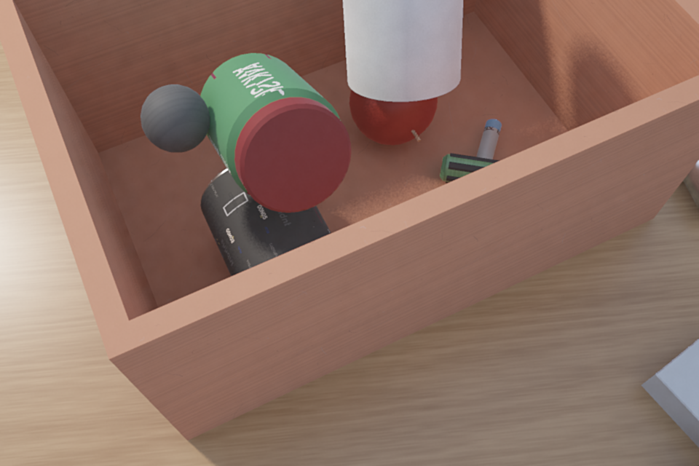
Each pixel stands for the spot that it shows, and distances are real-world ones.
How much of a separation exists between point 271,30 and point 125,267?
0.773 feet

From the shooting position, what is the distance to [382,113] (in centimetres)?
51.8

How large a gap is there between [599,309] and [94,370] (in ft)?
1.178

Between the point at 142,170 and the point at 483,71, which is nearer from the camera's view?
the point at 142,170

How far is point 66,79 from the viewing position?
49.2cm

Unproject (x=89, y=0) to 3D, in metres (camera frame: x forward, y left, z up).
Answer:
(0.449, 0.167, 0.149)

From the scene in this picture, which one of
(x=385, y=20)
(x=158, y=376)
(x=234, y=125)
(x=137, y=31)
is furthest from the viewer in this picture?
(x=137, y=31)

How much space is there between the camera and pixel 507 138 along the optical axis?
573mm

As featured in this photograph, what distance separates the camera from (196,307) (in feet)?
1.062

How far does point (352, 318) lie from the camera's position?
414 mm

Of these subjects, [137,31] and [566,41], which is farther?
[566,41]

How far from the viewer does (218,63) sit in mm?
547

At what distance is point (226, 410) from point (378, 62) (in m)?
0.243

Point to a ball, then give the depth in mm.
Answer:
[175, 118], 396 mm

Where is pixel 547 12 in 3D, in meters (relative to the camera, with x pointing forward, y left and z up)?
(0.537, -0.152, 0.169)

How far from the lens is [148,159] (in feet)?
1.849

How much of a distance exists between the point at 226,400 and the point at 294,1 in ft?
0.974

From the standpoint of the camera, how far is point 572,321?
1.643 ft
